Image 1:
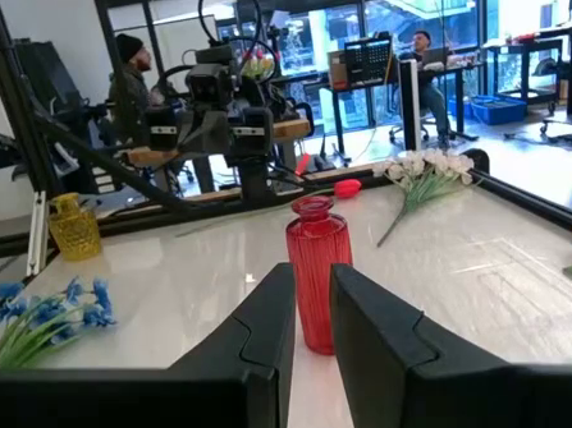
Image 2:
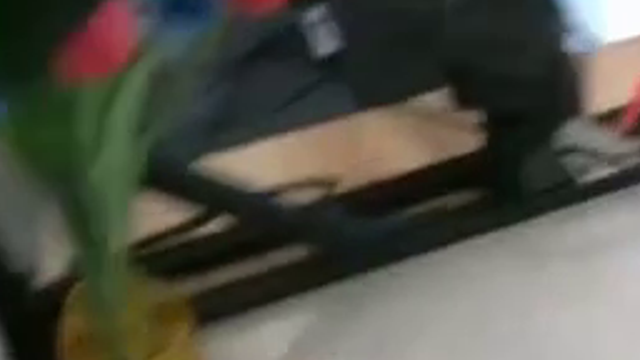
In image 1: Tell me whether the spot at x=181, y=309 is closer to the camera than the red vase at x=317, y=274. no
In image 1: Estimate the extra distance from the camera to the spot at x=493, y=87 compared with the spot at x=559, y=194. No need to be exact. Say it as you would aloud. two hundred twenty-eight centimetres
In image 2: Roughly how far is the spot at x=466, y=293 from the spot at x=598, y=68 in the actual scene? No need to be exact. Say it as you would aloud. twenty-nine centimetres
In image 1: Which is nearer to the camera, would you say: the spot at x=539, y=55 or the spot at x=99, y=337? the spot at x=99, y=337
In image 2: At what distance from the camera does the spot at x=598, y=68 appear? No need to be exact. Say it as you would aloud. seventy-two centimetres
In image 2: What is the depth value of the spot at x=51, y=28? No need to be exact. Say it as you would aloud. eighteen centimetres
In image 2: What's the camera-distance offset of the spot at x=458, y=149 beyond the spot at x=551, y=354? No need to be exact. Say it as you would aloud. fifteen centimetres
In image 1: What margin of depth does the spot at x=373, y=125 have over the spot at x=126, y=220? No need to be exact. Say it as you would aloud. four hundred two centimetres
